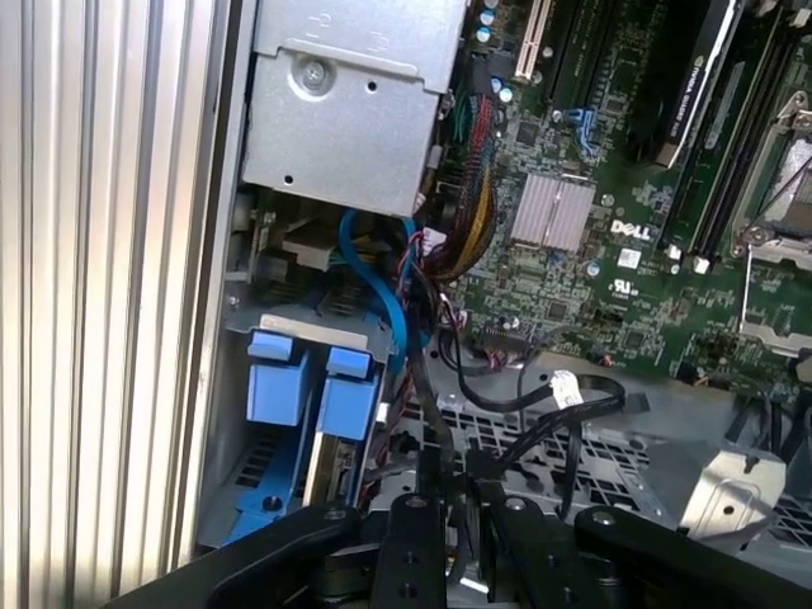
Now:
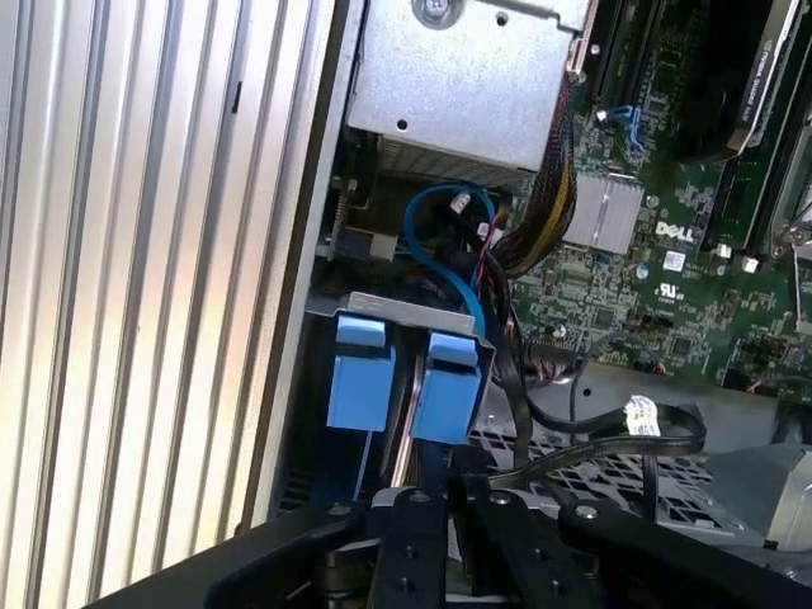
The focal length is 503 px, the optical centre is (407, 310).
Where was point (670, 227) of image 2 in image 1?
[626, 226]
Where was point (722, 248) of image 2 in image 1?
[672, 249]
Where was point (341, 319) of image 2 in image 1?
[256, 334]
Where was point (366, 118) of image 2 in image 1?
[257, 174]
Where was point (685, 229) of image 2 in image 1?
[642, 227]
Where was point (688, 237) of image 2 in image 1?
[644, 235]
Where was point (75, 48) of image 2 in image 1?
[70, 60]
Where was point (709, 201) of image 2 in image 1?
[668, 200]
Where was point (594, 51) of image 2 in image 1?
[546, 54]
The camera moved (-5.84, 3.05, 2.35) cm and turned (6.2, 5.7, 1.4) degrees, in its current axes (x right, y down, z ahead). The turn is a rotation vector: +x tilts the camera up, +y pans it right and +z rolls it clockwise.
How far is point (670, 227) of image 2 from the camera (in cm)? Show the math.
In image 1: (626, 226)
Lens distortion: small
Corrected for the turn = (626, 226) rotated by (-6.2, -5.7, -1.4) degrees = (565, 279)
Disparity in x = 565 − 670 = -105 px
Pixels from centre = 565 − 407 = 158 px
Depth = (focal length × move right − pixels from centre × move ahead) / disparity = (503 × (-5.84) − 158 × 2.35) / (-105) = (-2937.52 − 371.3) / (-105) = -3308.82 / (-105) = 31.5 cm
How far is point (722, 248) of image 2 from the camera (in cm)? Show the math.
In image 1: (672, 249)
Lens distortion: small
Corrected for the turn = (672, 249) rotated by (-6.2, -5.7, -1.4) degrees = (609, 300)
Disparity in x = 609 − 722 = -113 px
Pixels from centre = 609 − 407 = 202 px
Depth = (focal length × move right − pixels from centre × move ahead) / disparity = (503 × (-5.84) − 202 × 2.35) / (-113) = (-2937.52 − 474.7) / (-113) = -3412.22 / (-113) = 30.2 cm
